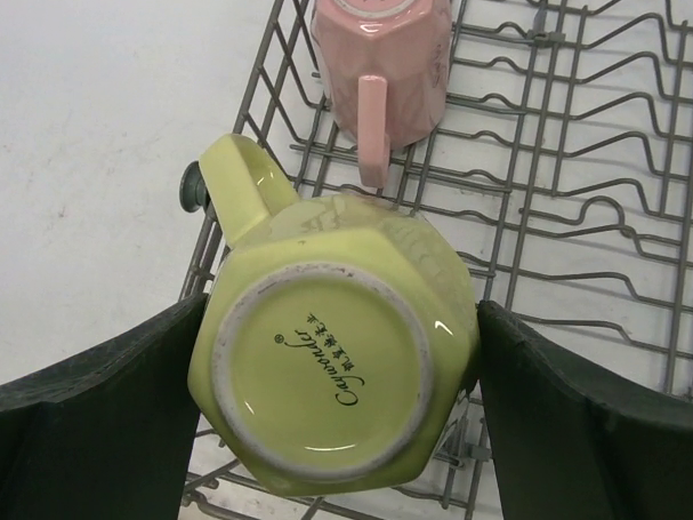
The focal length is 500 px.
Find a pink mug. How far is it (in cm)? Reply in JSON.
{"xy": [384, 14], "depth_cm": 23.7}
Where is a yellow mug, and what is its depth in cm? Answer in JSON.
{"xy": [333, 377], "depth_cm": 10.4}
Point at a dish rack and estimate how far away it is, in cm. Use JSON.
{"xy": [633, 205], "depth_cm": 32.6}
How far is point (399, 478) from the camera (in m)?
0.11
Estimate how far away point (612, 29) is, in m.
0.36
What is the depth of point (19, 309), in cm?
34.6
